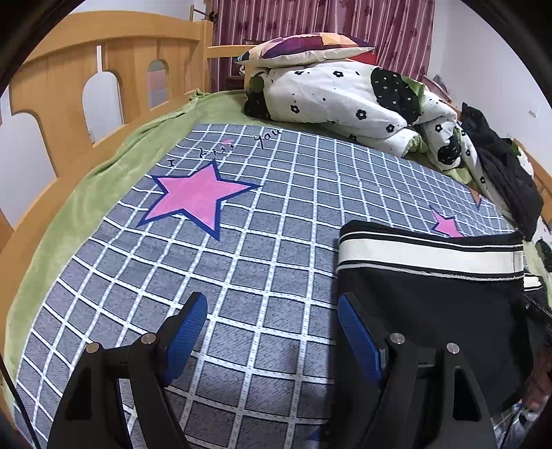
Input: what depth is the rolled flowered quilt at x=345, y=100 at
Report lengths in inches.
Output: That's 15.7 in.
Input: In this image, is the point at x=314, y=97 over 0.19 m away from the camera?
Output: Yes
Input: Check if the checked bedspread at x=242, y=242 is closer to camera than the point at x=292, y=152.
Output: Yes
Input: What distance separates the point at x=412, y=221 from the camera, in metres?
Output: It's roughly 0.309 m from the lens.
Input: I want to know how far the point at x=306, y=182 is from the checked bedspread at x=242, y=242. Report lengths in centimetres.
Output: The distance is about 16.8 cm.
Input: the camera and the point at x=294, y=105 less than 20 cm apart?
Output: No
